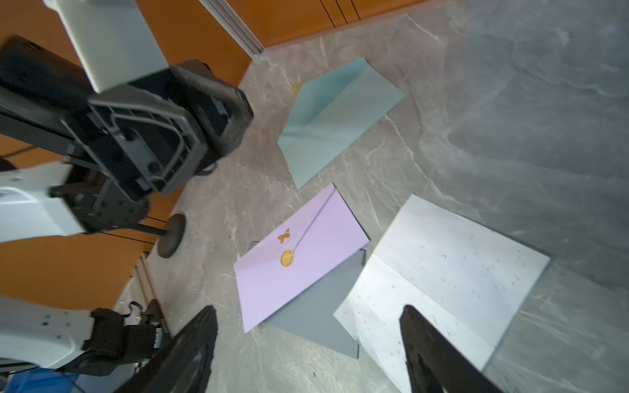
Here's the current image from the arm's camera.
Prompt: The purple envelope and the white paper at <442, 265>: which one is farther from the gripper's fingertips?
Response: the purple envelope

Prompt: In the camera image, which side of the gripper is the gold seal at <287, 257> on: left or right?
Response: left

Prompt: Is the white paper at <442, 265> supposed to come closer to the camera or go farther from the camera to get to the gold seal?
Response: farther

